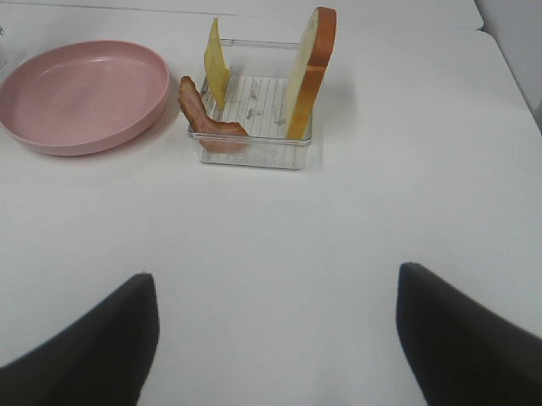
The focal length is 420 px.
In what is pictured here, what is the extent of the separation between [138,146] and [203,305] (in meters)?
0.221

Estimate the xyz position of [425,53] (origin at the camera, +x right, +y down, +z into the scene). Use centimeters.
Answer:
(22.8, -19.8, 63.0)

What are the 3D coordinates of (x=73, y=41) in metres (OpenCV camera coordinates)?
(-0.295, -0.219, 0.637)

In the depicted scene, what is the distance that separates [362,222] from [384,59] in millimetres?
300

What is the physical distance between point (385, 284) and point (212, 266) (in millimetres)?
160

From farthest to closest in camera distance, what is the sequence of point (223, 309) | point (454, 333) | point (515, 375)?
point (223, 309) > point (454, 333) > point (515, 375)

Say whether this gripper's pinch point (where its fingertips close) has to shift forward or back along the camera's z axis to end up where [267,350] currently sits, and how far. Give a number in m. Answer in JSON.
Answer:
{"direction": "forward", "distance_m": 0.226}

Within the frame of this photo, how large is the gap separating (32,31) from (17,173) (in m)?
0.300

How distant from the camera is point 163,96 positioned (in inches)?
20.10

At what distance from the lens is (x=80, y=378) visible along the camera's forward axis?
0.075 m

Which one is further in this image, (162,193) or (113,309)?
(162,193)

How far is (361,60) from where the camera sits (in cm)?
61.7

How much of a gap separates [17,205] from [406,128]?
0.447 meters

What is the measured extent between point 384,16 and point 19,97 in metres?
0.550

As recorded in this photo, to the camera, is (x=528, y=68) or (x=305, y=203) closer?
(x=305, y=203)

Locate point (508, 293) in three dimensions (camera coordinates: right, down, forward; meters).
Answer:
(0.212, 0.094, 0.383)

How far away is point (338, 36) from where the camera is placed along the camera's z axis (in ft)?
2.159

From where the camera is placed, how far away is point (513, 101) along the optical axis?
0.560 meters

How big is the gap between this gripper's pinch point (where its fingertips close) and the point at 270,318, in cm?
25.6

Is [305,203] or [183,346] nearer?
[183,346]

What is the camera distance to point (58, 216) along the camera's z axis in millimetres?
432

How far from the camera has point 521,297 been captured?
1.248 feet

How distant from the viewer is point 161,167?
0.477 meters

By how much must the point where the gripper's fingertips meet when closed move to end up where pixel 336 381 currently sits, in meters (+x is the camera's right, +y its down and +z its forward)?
(0.051, 0.120, 0.211)

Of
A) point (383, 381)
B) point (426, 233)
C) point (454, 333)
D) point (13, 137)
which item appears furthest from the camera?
point (13, 137)

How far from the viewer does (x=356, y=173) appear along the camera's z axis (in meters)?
0.474

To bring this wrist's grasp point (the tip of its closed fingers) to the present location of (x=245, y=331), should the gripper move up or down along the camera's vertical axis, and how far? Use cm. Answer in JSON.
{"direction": "down", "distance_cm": 8.9}
